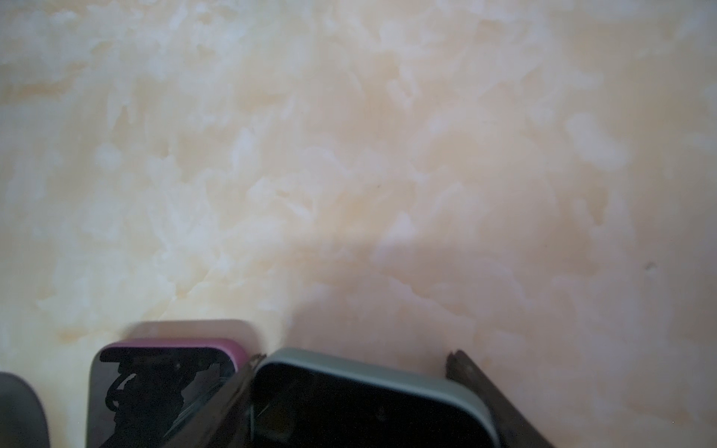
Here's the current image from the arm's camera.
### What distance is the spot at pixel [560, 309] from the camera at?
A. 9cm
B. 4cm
A

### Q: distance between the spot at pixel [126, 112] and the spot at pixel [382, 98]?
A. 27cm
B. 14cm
B

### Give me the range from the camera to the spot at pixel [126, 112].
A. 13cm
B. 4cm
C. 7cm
A

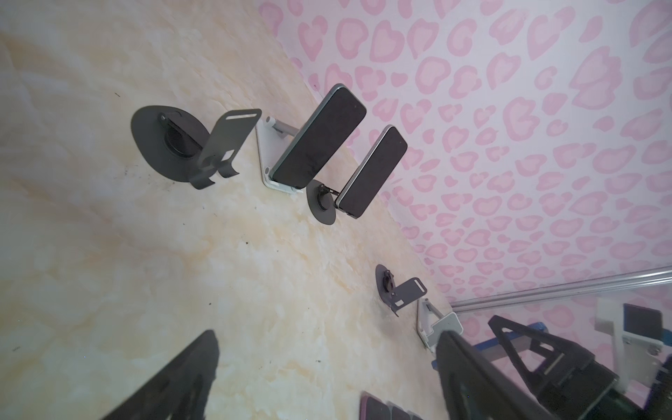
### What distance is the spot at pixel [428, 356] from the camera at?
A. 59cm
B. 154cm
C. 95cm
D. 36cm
A

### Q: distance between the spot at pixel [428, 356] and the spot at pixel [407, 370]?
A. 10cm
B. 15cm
B

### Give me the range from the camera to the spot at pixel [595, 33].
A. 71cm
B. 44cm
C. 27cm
B

